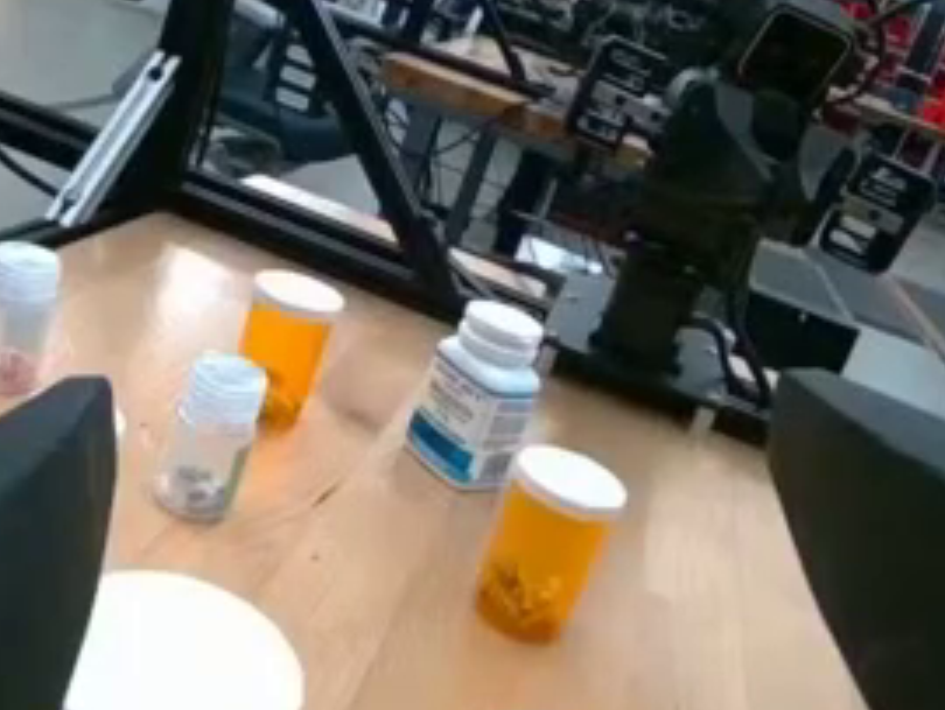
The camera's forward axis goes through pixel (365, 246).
> Write the position of the white bottle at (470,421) relative to the camera as x, y, z, in cm, using the axes x right, y up, z backward.
(4.9, -8.6, -55.2)
